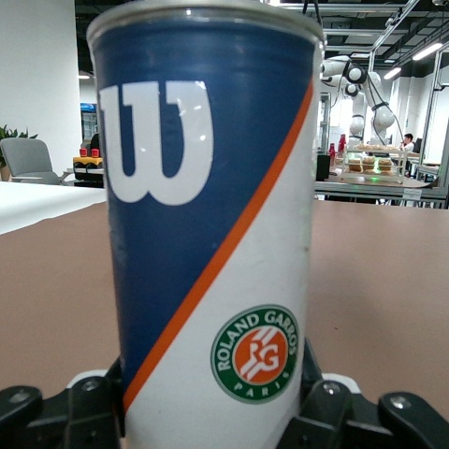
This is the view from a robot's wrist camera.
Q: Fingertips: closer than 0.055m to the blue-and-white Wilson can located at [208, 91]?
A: nope
